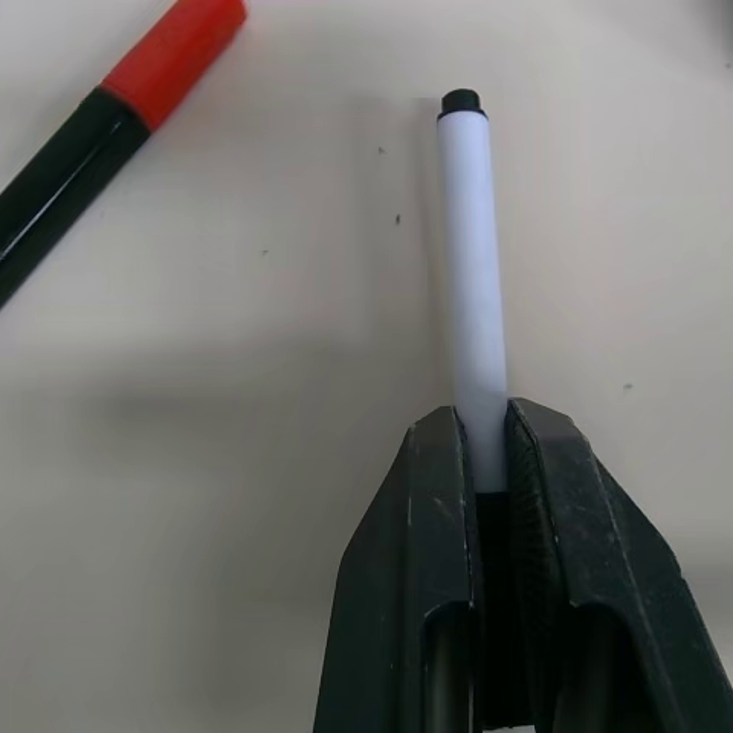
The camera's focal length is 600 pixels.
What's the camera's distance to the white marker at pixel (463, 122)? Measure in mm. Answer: 98
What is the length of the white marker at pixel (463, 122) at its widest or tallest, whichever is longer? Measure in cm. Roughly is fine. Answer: 7
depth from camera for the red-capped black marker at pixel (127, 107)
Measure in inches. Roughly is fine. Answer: 5
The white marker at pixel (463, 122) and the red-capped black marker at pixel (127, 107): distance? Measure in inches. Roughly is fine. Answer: 3
